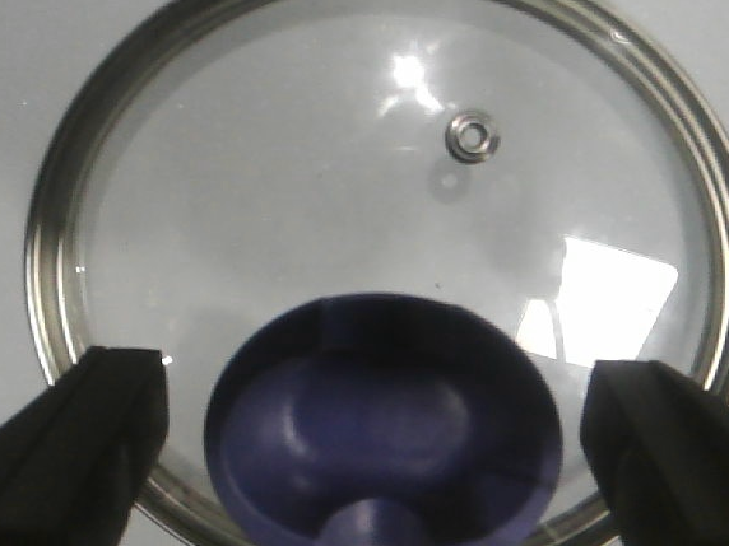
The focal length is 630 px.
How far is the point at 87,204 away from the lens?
0.15m

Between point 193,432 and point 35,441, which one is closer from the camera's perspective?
point 35,441

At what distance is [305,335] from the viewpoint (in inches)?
4.03

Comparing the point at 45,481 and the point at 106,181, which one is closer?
the point at 45,481

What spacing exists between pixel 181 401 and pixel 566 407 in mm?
102

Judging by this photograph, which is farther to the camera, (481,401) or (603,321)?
(603,321)

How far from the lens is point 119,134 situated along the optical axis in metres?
0.14

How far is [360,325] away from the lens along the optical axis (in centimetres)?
10.2

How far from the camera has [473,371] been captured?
0.339 feet

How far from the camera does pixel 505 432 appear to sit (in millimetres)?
107

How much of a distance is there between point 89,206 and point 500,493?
0.11 m

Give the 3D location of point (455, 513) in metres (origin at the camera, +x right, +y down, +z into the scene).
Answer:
(0.016, 0.043, 0.113)

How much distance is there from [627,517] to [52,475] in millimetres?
74

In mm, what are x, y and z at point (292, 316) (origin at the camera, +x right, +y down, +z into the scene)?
(-11, 7, 101)

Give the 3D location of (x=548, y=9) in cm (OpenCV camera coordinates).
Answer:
(3.7, -5.3, 12.6)

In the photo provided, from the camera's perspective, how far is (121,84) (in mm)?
139

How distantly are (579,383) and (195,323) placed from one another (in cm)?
10.0

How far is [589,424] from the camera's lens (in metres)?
0.10

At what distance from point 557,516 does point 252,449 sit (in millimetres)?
108

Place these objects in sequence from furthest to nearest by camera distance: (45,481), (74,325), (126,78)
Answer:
(74,325)
(126,78)
(45,481)

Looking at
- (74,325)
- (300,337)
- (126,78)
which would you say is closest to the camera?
(300,337)

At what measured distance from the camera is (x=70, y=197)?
0.15m

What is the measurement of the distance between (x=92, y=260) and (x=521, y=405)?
0.11 metres
